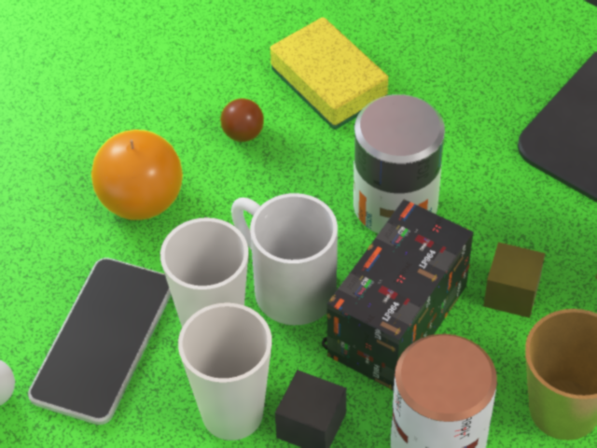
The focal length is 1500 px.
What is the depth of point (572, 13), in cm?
145.7
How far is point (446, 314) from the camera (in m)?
1.25
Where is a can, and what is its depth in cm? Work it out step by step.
Pixel: (443, 394)
Endpoints: (394, 389), (493, 395)
Apparent size = √((493 − 394)² + (395 − 389)²) = 99 px
True size ≈ 7.2 cm
Distance from the camera = focal length × true size / apparent size = 1500 × 7.2 / 99 = 109.1 cm
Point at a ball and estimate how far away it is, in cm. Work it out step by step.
Pixel: (242, 119)
Endpoints: (220, 119), (263, 119)
Apparent size = 263 − 220 = 43 px
True size ≈ 3.9 cm
Distance from the camera = focal length × true size / apparent size = 1500 × 3.9 / 43 = 136.0 cm
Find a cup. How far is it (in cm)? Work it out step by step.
Pixel: (565, 370)
Endpoints: (561, 310), (561, 439)
Apparent size = 439 − 310 = 129 px
True size ≈ 10.5 cm
Distance from the camera = focal length × true size / apparent size = 1500 × 10.5 / 129 = 122.1 cm
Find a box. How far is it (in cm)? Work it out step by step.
Pixel: (397, 291)
Endpoints: (346, 365), (451, 221)
Apparent size = √((451 − 346)² + (365 − 221)²) = 178 px
True size ≈ 14.4 cm
Distance from the camera = focal length × true size / apparent size = 1500 × 14.4 / 178 = 121.3 cm
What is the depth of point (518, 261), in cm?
123.3
